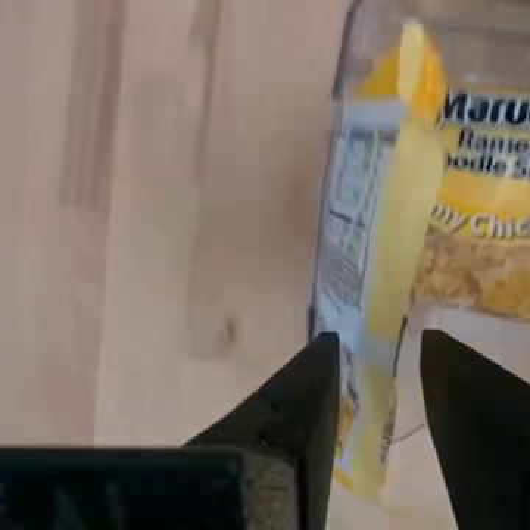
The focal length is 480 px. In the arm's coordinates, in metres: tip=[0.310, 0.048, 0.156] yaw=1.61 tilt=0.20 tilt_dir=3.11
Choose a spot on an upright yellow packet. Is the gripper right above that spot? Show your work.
Upright yellow packet: pixel (365, 295)
Where the gripper would land: (375, 338)
Error right in the picture ~ -0.003 m
Error up in the picture ~ 0.010 m
Picture right, in the arm's axes = (cos(yaw), sin(yaw)) = (cos(1.61), sin(1.61)) = (-0.039, 0.999)
Picture up, in the arm's axes = (-sin(yaw), cos(yaw)) = (-0.999, -0.039)
Move = error right * picture right + error up * picture up = -0.003 * (-0.039, 0.999) + 0.010 * (-0.999, -0.039) = (-0.010, -0.003) m
Target = tip + move = (0.310, 0.048) + (-0.010, -0.003) = (0.300, 0.045) m
Distance to move = sqrt((-0.010)**2 + (-0.003)**2) = 0.010 m
Lined up (within 0.02 m)? 0.010 < 0.02, so yes
